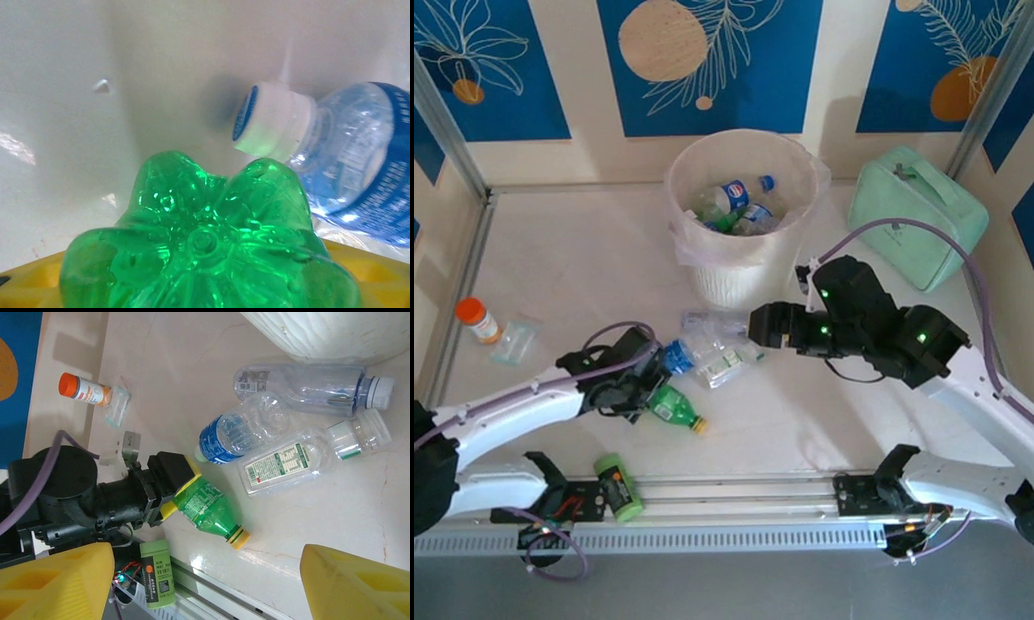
### Are the gripper fingertips closer than 40 cm to the white-and-green label @ (x=288, y=463)? Yes or no?
yes

